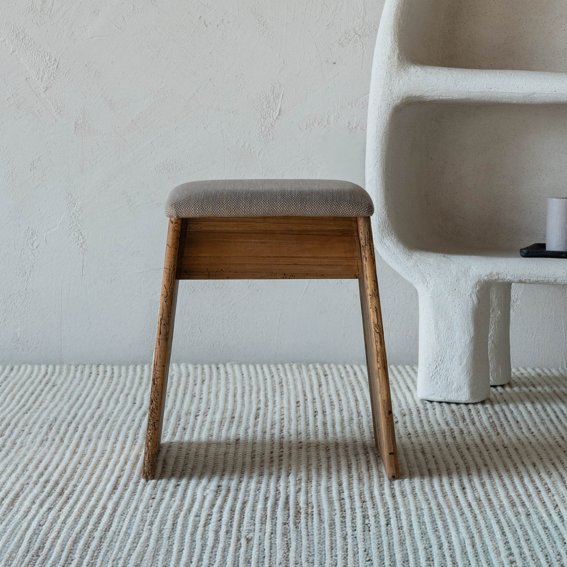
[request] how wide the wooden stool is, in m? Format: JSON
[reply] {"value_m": 0.45}
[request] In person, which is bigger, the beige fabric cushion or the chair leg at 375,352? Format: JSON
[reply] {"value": "chair leg"}
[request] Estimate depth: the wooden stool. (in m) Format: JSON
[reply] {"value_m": 1.61}
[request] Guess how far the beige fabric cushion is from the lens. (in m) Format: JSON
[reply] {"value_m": 1.52}
